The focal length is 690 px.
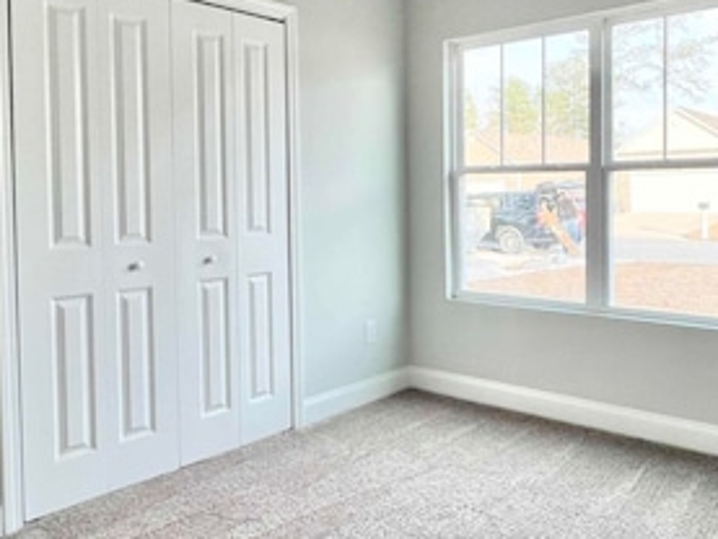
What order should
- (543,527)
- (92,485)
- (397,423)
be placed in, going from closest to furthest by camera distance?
(543,527)
(92,485)
(397,423)

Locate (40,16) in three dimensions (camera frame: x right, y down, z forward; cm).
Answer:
(-116, -95, 265)

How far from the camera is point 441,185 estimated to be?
401cm

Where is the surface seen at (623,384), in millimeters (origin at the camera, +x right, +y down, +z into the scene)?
(1309, 554, 3318)

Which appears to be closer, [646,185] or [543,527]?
[543,527]

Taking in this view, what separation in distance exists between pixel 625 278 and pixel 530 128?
3.14ft

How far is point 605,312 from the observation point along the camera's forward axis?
3374 millimetres

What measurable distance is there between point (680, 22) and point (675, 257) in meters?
1.10

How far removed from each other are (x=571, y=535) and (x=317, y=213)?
6.65ft

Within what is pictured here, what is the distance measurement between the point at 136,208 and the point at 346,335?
55.7 inches

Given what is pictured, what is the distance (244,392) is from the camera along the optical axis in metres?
3.45

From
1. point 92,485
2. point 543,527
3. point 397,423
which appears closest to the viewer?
point 543,527

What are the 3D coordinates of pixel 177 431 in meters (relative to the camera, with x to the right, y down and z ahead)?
(-0.76, 0.68, 3.20)

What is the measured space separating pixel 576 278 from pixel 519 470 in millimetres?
1071

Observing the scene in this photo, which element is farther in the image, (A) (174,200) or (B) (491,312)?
(B) (491,312)

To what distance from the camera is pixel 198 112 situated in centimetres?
312

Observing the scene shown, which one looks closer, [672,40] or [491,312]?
[672,40]

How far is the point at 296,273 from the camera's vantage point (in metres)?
3.62

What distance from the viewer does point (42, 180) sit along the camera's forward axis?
2.71m

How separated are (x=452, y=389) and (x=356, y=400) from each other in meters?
0.56

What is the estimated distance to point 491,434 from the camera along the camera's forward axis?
11.3 ft

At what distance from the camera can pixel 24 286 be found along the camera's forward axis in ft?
8.86

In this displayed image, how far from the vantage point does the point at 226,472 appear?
3.16m
